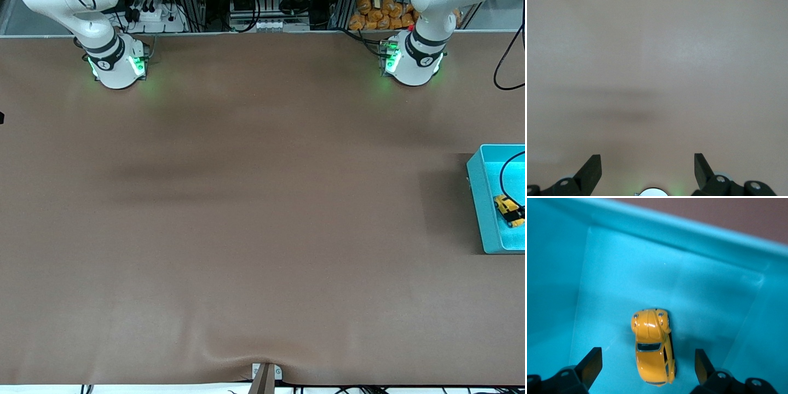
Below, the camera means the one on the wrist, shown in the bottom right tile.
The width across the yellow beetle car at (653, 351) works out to 4.5 cm.
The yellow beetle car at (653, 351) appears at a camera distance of 18.3 cm.
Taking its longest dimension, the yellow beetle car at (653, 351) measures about 9.9 cm.
